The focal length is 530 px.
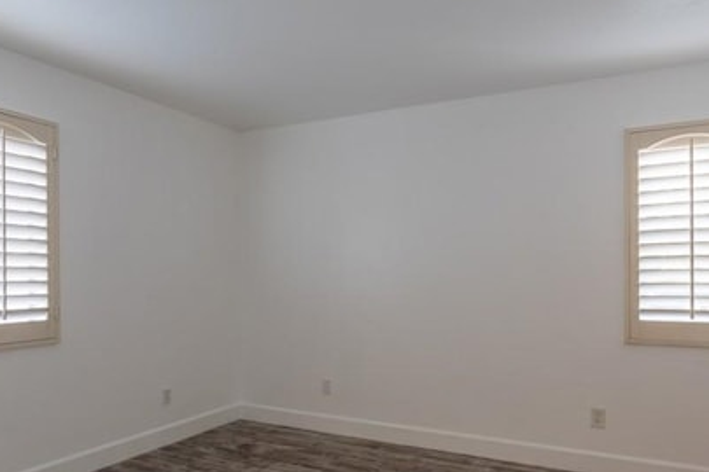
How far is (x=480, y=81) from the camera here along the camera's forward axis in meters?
3.71

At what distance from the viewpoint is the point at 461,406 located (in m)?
3.87

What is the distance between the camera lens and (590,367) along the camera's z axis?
11.3 feet

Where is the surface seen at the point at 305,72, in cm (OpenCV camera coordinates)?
(-32, -105, 359)

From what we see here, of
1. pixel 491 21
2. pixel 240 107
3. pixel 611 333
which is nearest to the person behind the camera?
pixel 491 21

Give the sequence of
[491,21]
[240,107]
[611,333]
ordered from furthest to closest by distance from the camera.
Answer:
[240,107]
[611,333]
[491,21]

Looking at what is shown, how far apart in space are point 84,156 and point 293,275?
6.09ft

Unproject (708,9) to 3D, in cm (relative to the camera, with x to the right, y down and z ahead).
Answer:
(175, -111, 269)

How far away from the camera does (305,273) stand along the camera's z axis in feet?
15.3

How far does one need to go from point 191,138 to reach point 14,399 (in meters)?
2.38

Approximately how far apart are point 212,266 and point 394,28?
2.67m

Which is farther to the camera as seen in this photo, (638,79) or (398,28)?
(638,79)

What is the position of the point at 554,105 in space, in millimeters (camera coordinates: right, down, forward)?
(1389, -890, 3750)

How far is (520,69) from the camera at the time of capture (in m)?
3.48

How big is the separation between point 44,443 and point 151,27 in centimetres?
259

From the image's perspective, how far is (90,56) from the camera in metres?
3.38

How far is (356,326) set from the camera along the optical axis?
4.38 metres

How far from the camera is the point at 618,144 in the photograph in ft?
11.5

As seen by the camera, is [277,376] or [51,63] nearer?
[51,63]

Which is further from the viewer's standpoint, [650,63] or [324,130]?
[324,130]

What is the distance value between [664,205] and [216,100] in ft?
10.6

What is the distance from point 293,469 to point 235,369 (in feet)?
5.02

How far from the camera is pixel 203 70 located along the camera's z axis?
3.58m
